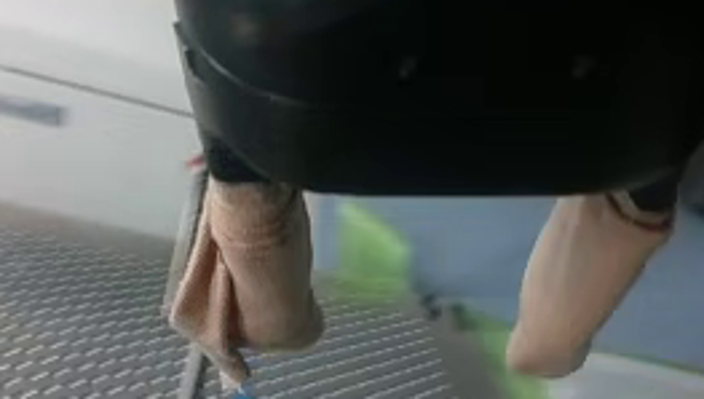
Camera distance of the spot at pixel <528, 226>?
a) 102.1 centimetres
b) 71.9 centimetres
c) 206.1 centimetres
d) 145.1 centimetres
a
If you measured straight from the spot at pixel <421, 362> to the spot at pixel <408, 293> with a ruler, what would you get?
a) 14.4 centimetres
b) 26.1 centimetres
a
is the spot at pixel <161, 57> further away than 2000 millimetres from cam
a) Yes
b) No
b
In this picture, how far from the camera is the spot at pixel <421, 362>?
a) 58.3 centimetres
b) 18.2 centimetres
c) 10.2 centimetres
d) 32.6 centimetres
a
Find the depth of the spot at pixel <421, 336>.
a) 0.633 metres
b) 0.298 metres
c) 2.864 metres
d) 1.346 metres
a
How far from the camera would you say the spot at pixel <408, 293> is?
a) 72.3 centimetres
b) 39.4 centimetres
a
